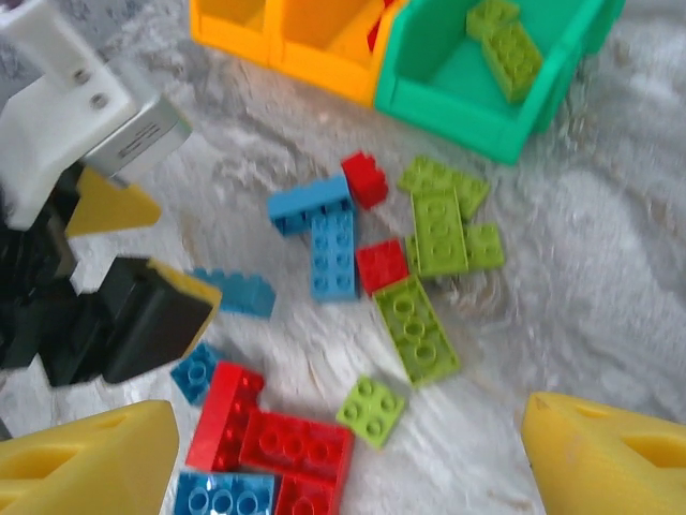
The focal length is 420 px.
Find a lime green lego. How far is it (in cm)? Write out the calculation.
Location: (372, 410)
Edge pixels: (356, 434), (387, 387)
Span in pixels = √((387 − 356)² + (434 − 387)²) = 56 px
True span ≈ 3.2 cm
Depth = focal length × true span ÷ span in pixels = 420 × 3.2 ÷ 56 = 24.0 cm
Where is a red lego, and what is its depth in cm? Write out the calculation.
Location: (237, 386)
Edge pixels: (201, 412), (246, 426)
Span in pixels = √((246 − 201)² + (426 − 412)²) = 47 px
True span ≈ 2.9 cm
Depth = focal length × true span ÷ span in pixels = 420 × 2.9 ÷ 47 = 25.9 cm
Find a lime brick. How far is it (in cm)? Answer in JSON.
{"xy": [512, 56], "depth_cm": 33.4}
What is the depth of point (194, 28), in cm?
43.3
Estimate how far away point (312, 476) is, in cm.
23.9
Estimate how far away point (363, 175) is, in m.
0.31
